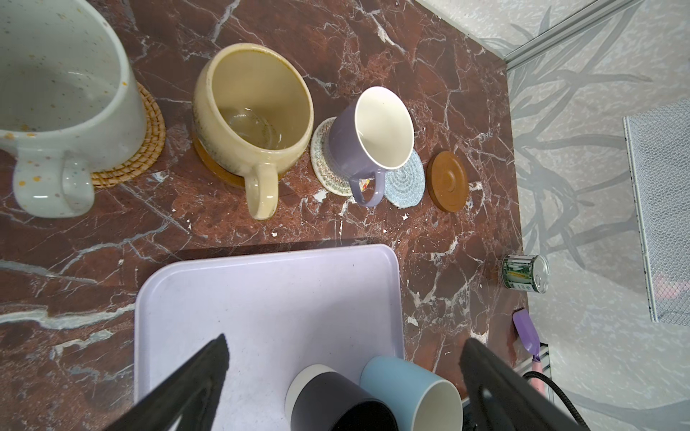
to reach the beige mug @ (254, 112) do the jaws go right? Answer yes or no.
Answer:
no
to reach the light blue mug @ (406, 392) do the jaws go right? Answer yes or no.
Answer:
yes
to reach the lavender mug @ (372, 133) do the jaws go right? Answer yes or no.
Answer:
yes
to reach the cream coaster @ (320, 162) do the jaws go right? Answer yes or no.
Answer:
no
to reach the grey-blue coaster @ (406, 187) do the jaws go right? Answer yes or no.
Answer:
yes
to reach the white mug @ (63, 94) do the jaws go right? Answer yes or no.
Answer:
no
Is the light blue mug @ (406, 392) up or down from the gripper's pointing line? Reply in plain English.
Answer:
In the gripper's frame, the vertical direction toward the light blue mug @ (406, 392) is down.
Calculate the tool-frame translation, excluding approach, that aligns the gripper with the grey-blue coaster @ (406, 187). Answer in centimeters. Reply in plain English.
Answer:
The gripper should go 10.6 cm right and 5.6 cm down.
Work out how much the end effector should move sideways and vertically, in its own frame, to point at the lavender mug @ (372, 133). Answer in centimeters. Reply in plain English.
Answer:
The in-plane displacement from the gripper axis to the lavender mug @ (372, 133) amounts to 4.2 cm right and 2.9 cm up.
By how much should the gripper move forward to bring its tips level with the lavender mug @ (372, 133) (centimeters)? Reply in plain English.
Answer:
Roughly 29.1 cm ahead of the tips.
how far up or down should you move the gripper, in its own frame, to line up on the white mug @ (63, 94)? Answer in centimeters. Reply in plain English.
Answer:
The TCP, moving up or down in the end effector's frame to center on the white mug @ (63, 94), needs to go 8.2 cm up.
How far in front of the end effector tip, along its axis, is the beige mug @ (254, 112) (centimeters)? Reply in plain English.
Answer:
Around 22.8 cm forward.
